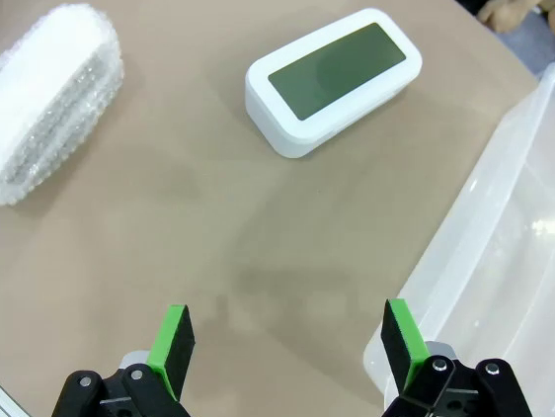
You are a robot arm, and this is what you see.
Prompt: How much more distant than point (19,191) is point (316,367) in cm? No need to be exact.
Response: 5 centimetres.

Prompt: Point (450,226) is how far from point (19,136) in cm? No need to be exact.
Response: 32 centimetres.

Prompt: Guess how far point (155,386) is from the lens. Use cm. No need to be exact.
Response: 9 centimetres.

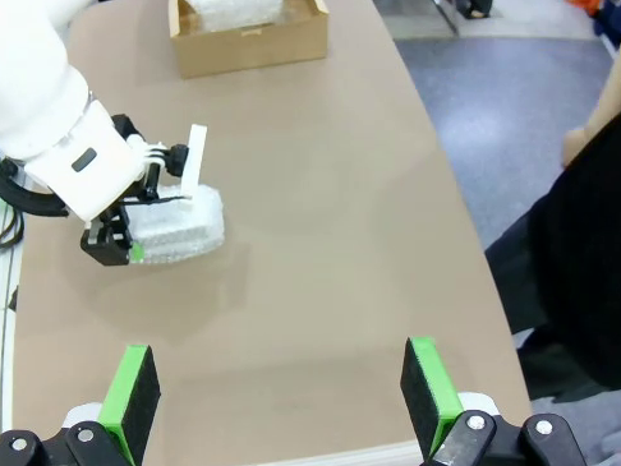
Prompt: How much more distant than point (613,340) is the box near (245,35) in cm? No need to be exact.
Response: 11 centimetres.

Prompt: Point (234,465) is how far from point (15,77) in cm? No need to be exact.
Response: 41 centimetres.

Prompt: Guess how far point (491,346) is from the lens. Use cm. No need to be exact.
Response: 50 centimetres.

